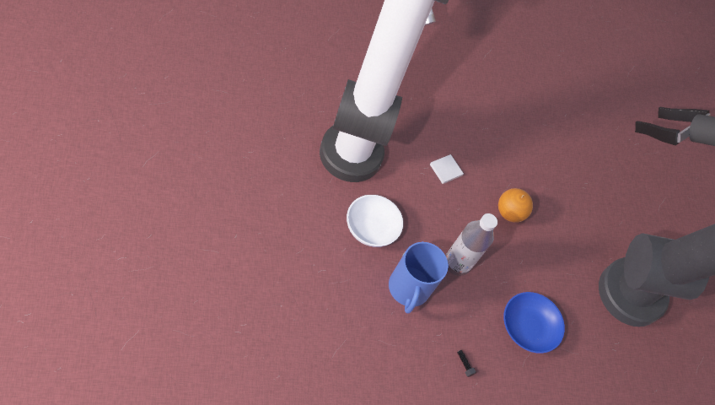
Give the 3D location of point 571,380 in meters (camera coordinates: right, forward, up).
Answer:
(0.415, 1.596, -0.344)

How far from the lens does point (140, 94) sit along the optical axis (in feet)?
5.569

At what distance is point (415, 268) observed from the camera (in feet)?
5.365

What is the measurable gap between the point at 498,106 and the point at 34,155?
1.002 meters

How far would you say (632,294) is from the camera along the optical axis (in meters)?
1.647

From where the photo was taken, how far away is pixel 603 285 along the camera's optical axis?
1687 mm

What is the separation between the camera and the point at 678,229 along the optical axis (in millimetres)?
1829

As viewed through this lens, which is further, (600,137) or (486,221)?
(600,137)

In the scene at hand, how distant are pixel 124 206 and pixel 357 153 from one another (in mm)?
467

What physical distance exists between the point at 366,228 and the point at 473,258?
225 mm

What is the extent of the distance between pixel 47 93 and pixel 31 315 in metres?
0.473

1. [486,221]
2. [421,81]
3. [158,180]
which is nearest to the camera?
[486,221]

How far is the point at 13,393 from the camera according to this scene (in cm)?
136.5

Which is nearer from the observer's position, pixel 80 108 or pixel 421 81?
pixel 80 108

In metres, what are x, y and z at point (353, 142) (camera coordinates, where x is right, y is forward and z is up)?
(-0.008, 1.627, 0.119)

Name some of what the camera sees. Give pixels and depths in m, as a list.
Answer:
- tile (446,169): 1.762 m
- bolt (466,364): 1.550 m

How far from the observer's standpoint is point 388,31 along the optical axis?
1.387 meters

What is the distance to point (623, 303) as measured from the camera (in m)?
1.664
